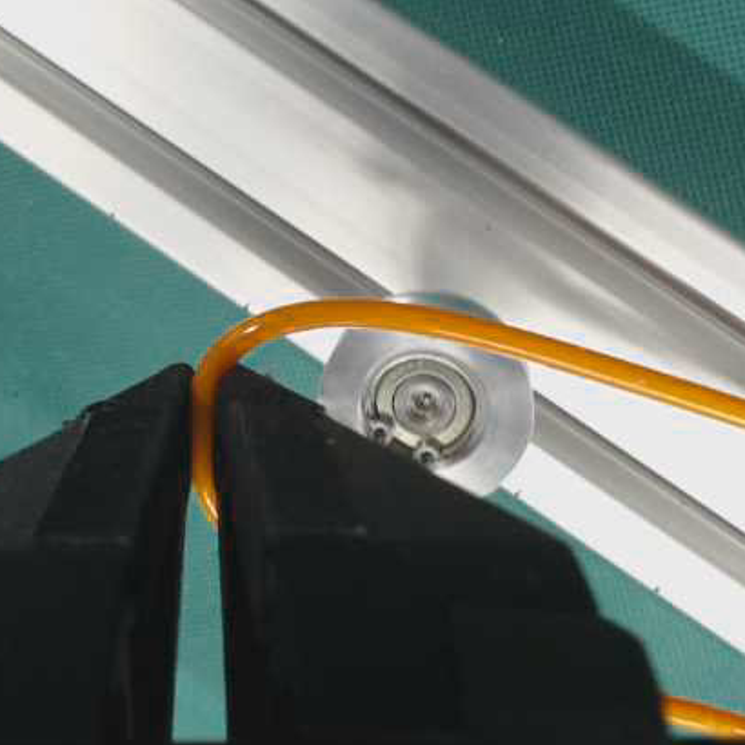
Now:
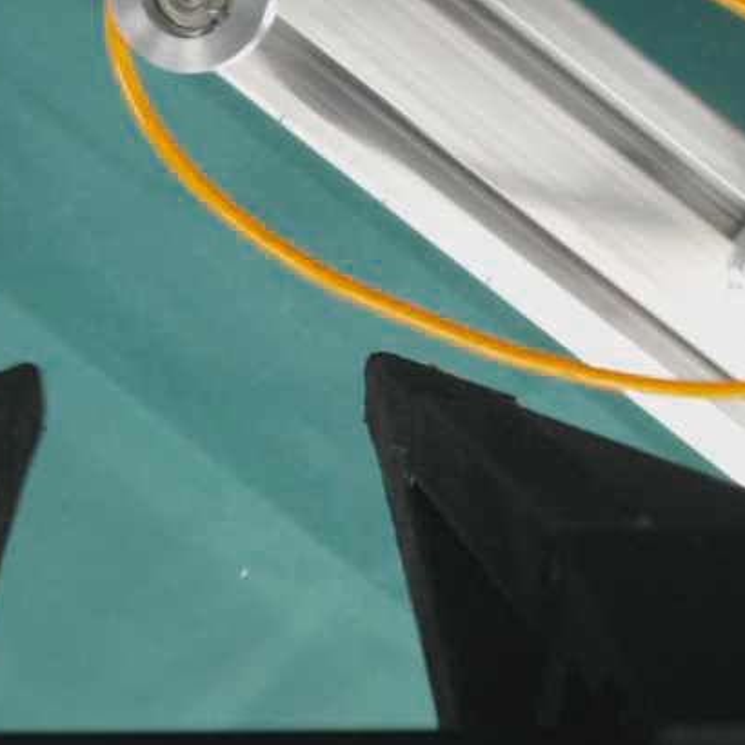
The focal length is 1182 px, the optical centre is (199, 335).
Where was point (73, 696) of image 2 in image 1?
out of view
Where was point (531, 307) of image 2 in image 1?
out of view
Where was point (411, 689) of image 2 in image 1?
out of view
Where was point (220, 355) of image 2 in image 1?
hidden
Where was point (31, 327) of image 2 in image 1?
[204, 671]
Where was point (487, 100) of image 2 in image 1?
out of view
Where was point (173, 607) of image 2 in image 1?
out of view
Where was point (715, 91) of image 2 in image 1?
out of view
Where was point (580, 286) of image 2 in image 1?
out of view
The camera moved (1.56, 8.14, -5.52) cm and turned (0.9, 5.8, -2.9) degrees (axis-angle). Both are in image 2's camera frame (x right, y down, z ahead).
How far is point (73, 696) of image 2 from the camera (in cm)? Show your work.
In image 1: out of view, so can't triangulate
Depth by eye ≈ 35.2 cm
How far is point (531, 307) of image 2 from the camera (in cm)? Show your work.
In image 1: out of view, so can't triangulate
Depth by eye ≈ 26.8 cm
